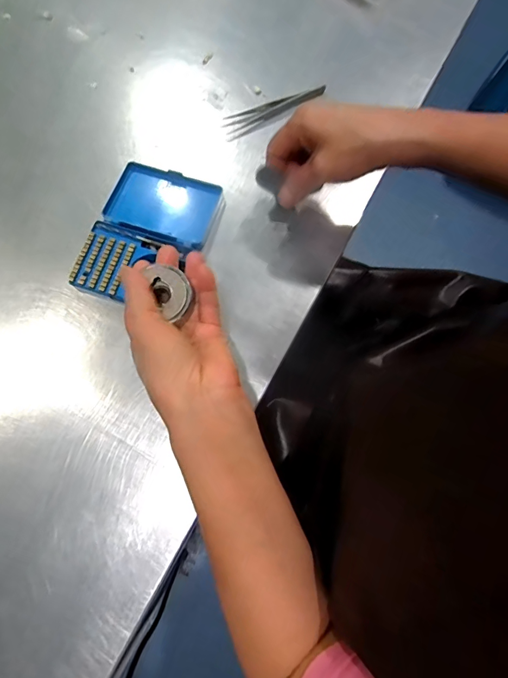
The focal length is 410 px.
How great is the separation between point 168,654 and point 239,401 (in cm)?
104.9

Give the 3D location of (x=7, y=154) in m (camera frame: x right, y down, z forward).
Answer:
(-0.263, -0.197, 0.440)

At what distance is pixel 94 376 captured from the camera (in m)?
0.38

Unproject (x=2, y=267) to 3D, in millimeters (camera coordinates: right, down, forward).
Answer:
(-249, -71, 409)

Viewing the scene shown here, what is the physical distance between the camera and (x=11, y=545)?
13.63 inches

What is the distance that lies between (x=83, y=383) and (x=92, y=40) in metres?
0.40

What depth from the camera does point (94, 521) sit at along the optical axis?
351 millimetres

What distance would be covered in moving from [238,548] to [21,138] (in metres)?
0.46

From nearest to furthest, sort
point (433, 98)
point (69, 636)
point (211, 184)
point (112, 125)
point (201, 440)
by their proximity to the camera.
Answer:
point (201, 440)
point (69, 636)
point (211, 184)
point (112, 125)
point (433, 98)

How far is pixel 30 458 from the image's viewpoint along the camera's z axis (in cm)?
36.0

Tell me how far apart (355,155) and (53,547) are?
39.8cm

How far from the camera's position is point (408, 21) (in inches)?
18.61

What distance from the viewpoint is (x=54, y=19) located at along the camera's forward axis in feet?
1.57

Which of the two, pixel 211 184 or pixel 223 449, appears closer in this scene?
pixel 223 449

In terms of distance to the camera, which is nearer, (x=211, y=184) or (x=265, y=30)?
(x=211, y=184)

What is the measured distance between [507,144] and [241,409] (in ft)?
0.90

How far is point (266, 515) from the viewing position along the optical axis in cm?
27.4

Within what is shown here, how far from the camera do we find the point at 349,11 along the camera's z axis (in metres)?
0.47

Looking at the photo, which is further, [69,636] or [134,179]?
[134,179]

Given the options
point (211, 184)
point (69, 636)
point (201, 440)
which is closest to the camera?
point (201, 440)

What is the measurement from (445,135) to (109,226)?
0.30m

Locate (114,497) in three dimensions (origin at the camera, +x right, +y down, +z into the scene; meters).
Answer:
(-0.121, 0.137, 0.356)

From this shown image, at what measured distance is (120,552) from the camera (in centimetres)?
34.6
